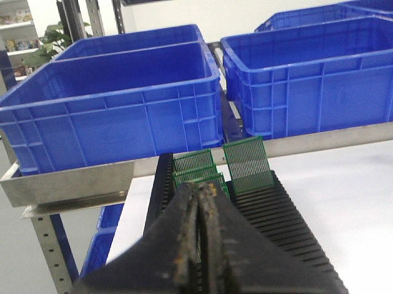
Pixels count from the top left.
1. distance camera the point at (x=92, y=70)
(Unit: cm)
82.3 centimetres
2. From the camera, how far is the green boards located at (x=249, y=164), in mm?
445 millimetres
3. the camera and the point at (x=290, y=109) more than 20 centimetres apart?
Yes
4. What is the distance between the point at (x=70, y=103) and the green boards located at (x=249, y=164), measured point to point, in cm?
33.1 centimetres
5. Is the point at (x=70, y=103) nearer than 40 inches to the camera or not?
Yes
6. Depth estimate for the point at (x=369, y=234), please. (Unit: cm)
36.9 centimetres
